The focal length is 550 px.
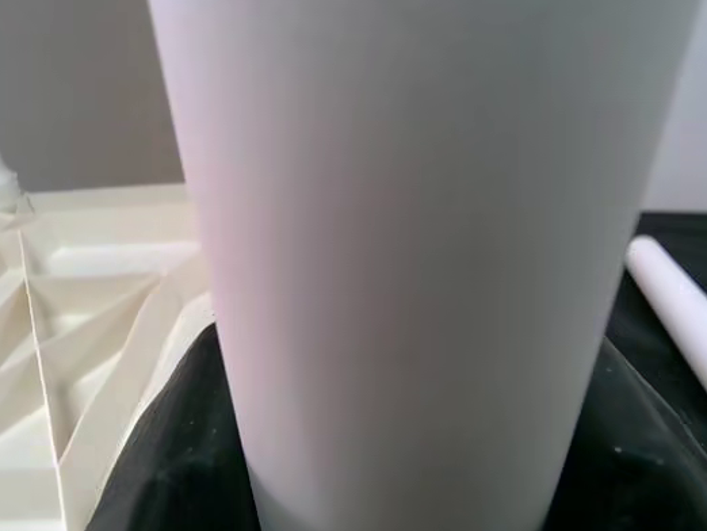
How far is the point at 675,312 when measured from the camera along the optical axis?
288 mm

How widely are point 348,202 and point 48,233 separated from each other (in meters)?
0.450

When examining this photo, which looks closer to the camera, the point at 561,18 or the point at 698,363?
the point at 561,18

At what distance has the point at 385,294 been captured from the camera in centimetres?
5.3

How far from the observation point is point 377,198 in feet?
0.159

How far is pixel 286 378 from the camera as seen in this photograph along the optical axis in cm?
5.5

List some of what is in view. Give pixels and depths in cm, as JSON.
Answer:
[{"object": "loose white leg", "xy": [699, 340], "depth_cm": 26.4}, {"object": "white table leg", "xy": [428, 218], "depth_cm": 4.9}]

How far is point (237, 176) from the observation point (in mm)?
51

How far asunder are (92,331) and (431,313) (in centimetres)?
26.3

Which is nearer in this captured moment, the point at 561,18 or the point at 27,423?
the point at 561,18

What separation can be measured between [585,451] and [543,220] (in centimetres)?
2.7

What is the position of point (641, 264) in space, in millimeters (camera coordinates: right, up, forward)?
(174, 0, 335)

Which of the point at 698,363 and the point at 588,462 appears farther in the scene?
the point at 698,363

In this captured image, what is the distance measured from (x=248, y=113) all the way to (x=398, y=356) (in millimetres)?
28

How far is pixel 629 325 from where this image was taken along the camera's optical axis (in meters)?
0.301

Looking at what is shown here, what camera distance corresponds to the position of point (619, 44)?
45mm

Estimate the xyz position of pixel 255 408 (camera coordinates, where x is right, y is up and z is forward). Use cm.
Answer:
(-1.0, -1.5, 5.6)

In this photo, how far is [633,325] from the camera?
30.1 cm
